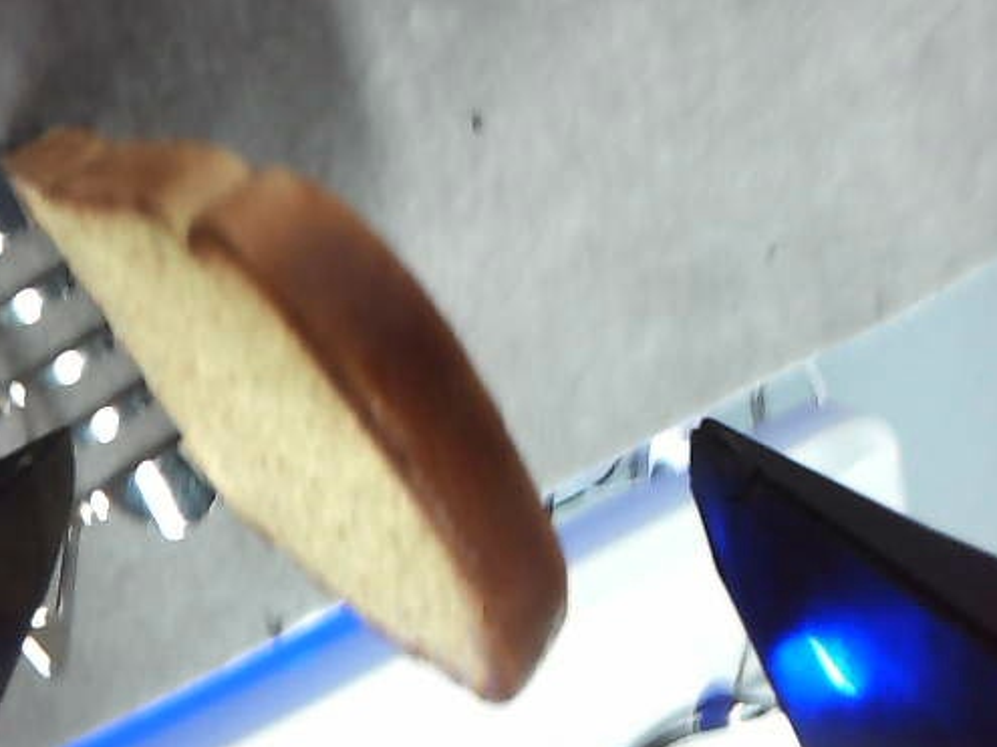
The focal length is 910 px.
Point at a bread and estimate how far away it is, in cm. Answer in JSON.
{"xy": [315, 379], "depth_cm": 12.6}
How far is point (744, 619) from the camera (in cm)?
9.2
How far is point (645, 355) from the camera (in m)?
0.314
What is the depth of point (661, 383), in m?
0.319
